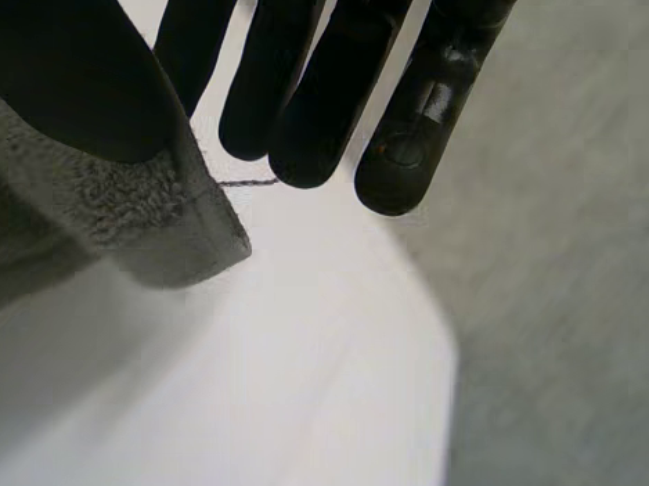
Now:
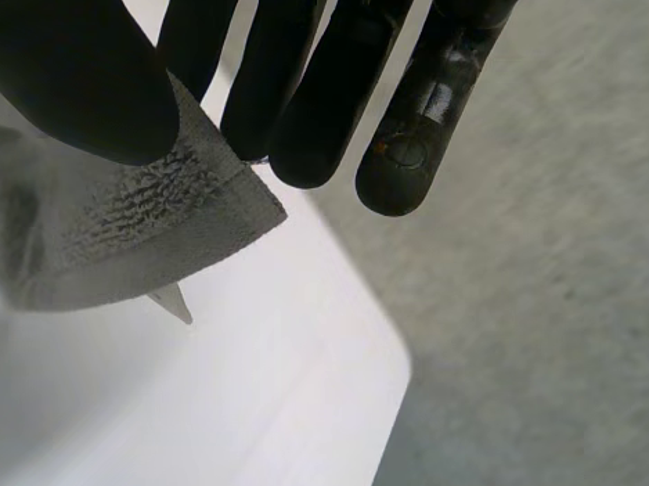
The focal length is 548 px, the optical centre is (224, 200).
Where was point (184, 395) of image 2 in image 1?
[205, 353]
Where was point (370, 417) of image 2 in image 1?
[428, 403]
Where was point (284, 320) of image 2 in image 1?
[323, 268]
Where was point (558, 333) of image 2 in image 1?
[648, 299]
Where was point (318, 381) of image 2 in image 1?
[370, 351]
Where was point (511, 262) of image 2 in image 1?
[591, 210]
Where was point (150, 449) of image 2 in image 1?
[155, 437]
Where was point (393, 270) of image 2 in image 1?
[436, 225]
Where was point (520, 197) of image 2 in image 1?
[609, 125]
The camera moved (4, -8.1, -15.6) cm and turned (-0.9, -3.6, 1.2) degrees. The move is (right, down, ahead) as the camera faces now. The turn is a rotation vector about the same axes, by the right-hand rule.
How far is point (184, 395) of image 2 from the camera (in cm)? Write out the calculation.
Same point in image 1: (205, 353)
Lens distortion: small
With the camera's turn undone = (205, 353) rotated by (0.9, 3.6, -1.2) degrees = (243, 344)
Shift in x = 243 − 184 = 59 px
Pixels from centre = 243 − 224 = 19 px
Depth = (focal length × move right − pixels from centre × move ahead) / shift = (548 × 4 − 19 × (-15.6)) / 59 = (2192 − (-296.4)) / 59 = 2488.4 / 59 = 42.2 cm
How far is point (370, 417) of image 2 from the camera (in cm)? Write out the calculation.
Same point in image 1: (428, 403)
Lens distortion: small
With the camera's turn undone = (428, 403) rotated by (0.9, 3.6, -1.2) degrees = (471, 394)
Shift in x = 471 − 370 = 101 px
Pixels from centre = 471 − 224 = 247 px
Depth = (focal length × move right − pixels from centre × move ahead) / shift = (548 × 4 − 247 × (-15.6)) / 101 = (2192 − (-3853.2)) / 101 = 6045.2 / 101 = 59.9 cm
